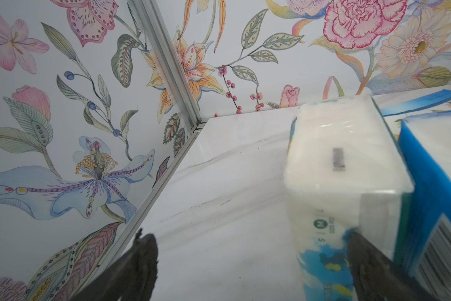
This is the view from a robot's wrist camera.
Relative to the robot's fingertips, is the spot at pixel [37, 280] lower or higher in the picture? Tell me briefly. In the picture, the spot at pixel [37, 280] appears lower than the robot's fingertips.
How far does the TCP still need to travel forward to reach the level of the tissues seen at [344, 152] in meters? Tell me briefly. The tissues seen at [344, 152]: 0.016 meters.
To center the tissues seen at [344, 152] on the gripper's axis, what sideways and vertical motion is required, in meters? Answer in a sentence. The gripper should go 0.043 meters to the right and 0.040 meters up.
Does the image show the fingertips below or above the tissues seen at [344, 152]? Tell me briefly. In the image, the fingertips are below the tissues seen at [344, 152].
